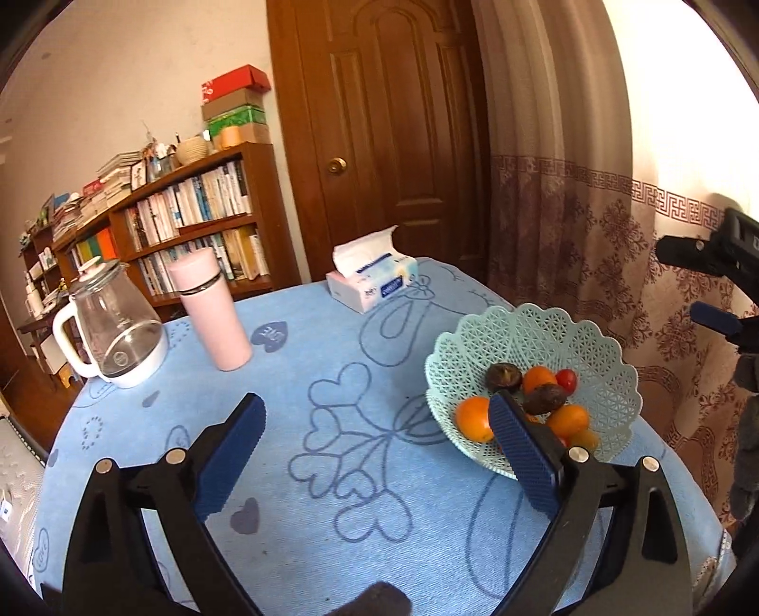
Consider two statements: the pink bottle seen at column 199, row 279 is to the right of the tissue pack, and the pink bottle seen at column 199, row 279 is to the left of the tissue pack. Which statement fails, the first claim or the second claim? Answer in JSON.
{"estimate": "the first claim"}
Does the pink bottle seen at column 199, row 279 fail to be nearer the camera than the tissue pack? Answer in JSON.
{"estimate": "no"}
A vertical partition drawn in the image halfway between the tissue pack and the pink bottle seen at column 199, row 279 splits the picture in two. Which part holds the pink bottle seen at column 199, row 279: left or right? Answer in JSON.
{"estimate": "left"}
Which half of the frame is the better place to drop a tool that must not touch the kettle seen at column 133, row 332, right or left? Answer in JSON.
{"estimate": "right"}
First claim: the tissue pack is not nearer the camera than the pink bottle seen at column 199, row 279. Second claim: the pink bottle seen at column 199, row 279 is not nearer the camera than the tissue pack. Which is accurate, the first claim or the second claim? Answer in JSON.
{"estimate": "the first claim"}
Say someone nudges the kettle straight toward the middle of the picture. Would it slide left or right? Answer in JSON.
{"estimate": "right"}
